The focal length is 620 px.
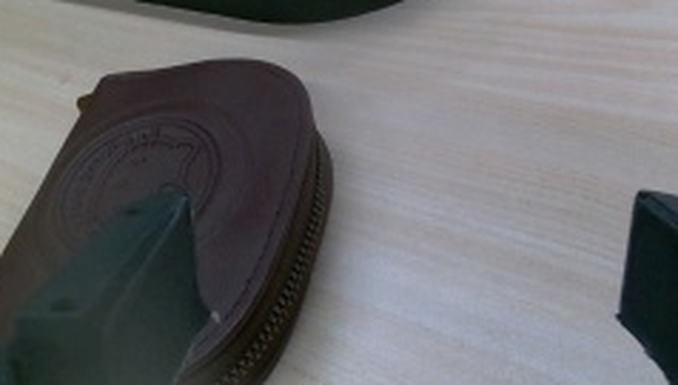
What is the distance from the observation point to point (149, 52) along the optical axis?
25.1 cm

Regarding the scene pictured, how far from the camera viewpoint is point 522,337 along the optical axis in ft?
0.494

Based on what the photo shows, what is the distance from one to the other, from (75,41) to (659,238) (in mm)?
251

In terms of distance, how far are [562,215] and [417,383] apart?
0.197ft

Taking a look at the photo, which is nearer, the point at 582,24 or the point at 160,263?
the point at 160,263

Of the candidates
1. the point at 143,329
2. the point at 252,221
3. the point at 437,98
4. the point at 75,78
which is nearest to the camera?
the point at 143,329

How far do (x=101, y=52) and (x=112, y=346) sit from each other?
217mm

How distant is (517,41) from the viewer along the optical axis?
0.206 metres

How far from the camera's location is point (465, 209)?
0.573ft

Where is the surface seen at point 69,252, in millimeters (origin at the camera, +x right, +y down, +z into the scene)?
(-71, 16, 166)

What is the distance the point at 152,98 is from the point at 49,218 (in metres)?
0.047

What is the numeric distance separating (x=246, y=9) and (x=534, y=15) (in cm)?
10.8

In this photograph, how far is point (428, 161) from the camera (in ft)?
0.615

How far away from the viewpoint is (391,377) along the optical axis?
6.04 inches

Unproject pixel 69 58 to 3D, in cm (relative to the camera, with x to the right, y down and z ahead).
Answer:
(-11.3, -5.6, 26.2)

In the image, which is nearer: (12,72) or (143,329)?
(143,329)

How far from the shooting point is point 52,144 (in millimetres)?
234

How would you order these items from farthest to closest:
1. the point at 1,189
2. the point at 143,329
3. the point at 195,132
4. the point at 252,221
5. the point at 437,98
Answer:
the point at 1,189, the point at 437,98, the point at 195,132, the point at 252,221, the point at 143,329

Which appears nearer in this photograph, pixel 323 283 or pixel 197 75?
pixel 323 283

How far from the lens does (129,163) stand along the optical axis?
0.179 meters

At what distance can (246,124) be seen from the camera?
17.7 cm

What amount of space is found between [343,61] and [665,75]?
0.105 m

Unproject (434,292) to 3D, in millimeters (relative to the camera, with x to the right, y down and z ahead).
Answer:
(25, 26, 163)
